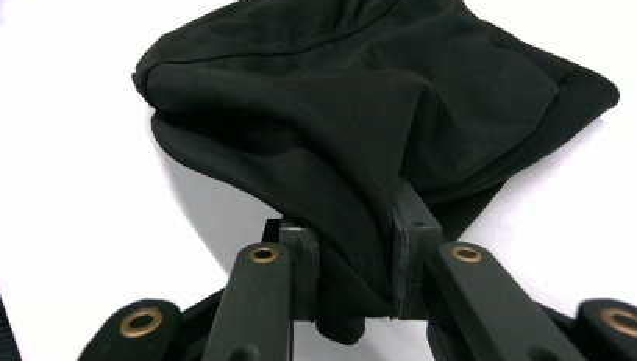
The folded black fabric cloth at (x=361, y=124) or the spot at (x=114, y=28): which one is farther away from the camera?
The farther one is the spot at (x=114, y=28).
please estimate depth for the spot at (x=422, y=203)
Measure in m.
0.083 m, roughly.
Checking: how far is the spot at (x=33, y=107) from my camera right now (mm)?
Maybe 186 mm.
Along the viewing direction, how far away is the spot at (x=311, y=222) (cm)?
About 7.9 cm.
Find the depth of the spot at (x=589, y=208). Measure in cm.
The spot at (x=589, y=208) sits about 13.8 cm away.
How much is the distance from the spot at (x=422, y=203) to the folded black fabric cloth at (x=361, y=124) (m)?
About 0.025 m.
